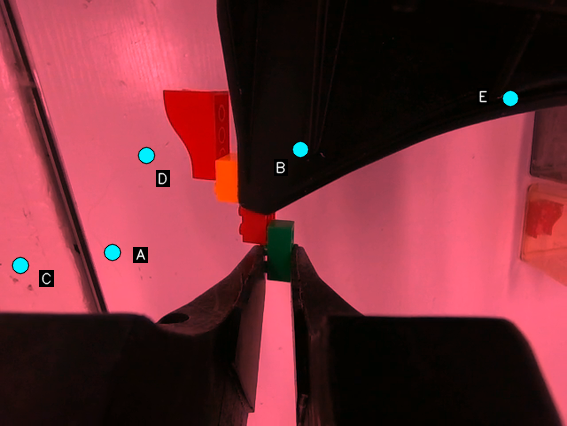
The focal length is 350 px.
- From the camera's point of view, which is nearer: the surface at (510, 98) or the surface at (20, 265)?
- The surface at (510, 98) is closer.
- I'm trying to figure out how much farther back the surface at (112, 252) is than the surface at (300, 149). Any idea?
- That's about 171 mm.
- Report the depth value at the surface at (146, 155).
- Approximately 259 mm.
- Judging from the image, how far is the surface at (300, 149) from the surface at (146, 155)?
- It's about 192 mm.
